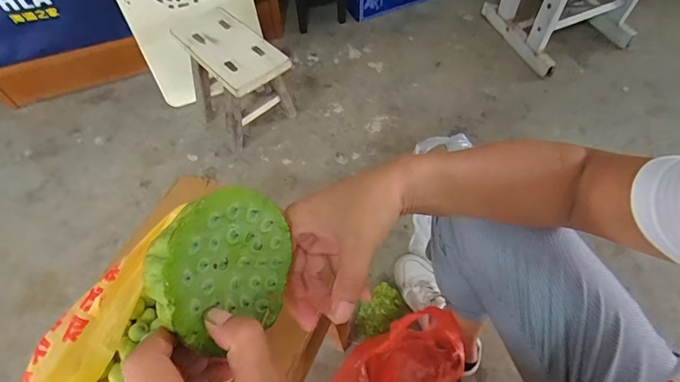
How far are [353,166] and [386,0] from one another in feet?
1.956

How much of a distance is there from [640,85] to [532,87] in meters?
0.275

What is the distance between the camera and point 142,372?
0.189 metres

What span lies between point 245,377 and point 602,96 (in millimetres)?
1176

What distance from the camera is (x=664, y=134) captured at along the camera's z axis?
1003 mm

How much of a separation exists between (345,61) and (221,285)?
102.7cm

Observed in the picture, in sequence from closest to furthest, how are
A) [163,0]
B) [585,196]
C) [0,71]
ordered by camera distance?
[585,196] → [163,0] → [0,71]

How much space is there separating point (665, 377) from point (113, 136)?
3.945 feet

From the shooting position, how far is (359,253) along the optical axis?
0.918ft

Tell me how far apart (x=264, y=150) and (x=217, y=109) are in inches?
8.43

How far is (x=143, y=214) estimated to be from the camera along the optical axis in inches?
36.85

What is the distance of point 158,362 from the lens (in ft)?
0.636

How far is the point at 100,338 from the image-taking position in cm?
32.2

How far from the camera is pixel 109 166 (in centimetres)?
99.6

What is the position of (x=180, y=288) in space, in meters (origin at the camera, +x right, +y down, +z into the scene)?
(-0.084, 0.051, 0.209)

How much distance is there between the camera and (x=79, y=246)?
889 mm

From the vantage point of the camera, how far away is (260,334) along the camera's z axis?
0.215m

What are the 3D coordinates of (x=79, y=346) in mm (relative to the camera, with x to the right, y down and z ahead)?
(-204, 122, 313)

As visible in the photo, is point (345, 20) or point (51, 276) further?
point (345, 20)

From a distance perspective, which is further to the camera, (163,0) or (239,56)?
(163,0)

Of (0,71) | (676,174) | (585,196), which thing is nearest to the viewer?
(676,174)

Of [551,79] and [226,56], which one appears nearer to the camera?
[226,56]

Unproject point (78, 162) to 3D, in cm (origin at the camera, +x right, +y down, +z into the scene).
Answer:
(-65.7, -7.1, 100.4)
